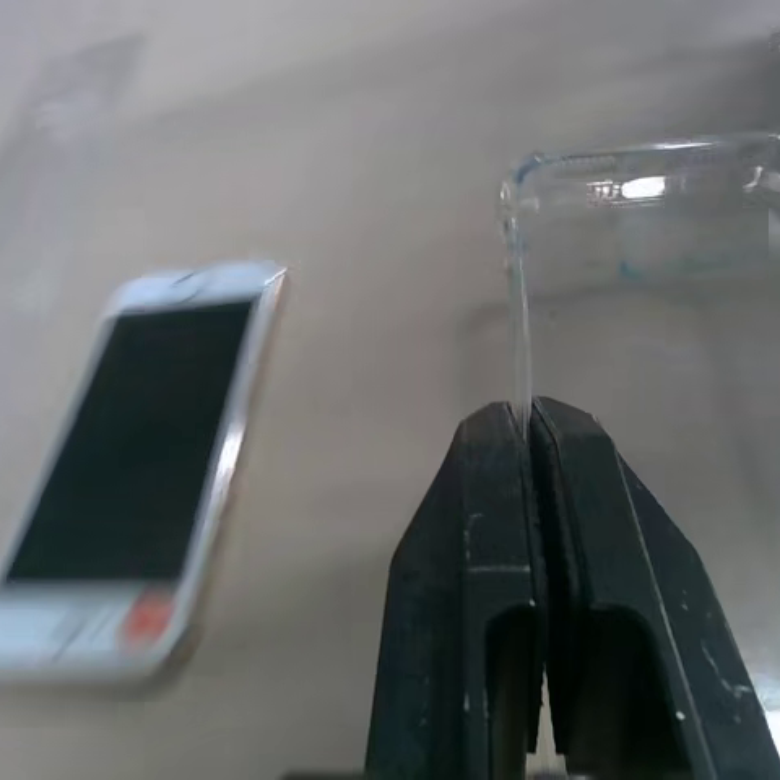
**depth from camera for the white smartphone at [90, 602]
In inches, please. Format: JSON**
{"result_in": 5.8}

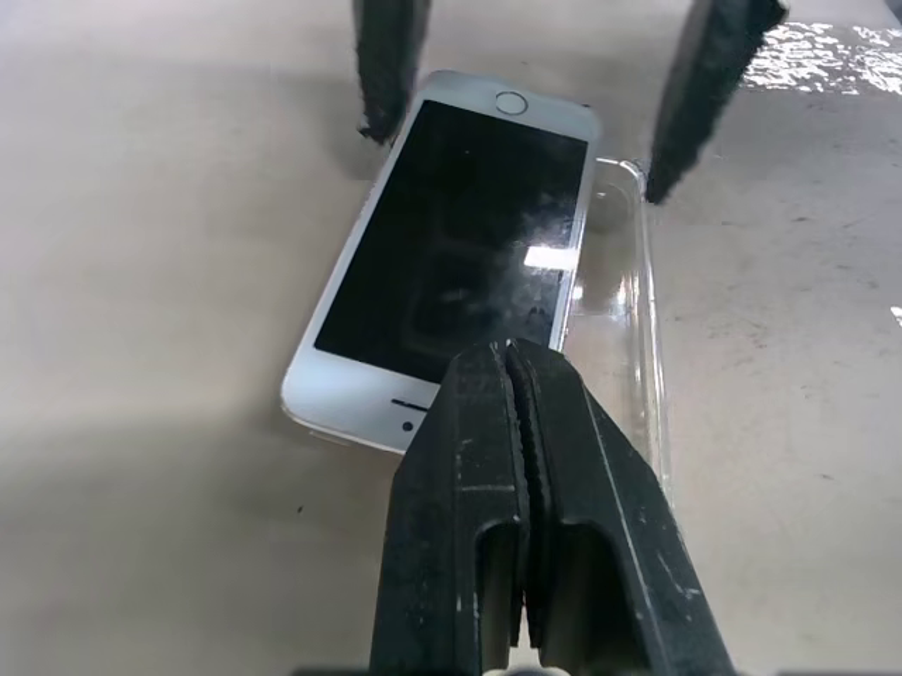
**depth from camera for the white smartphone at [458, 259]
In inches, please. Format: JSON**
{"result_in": 5.0}

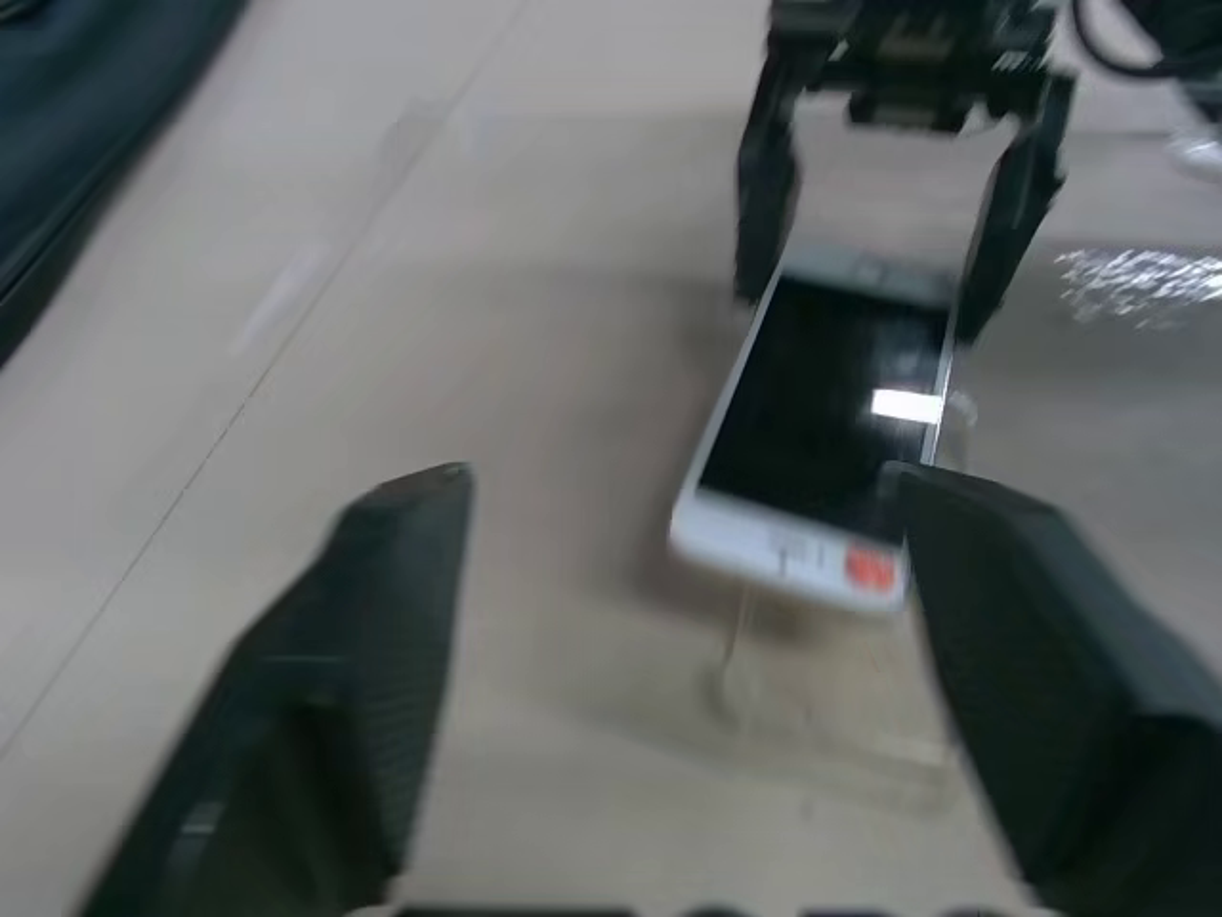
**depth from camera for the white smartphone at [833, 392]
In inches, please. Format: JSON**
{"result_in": 8.1}

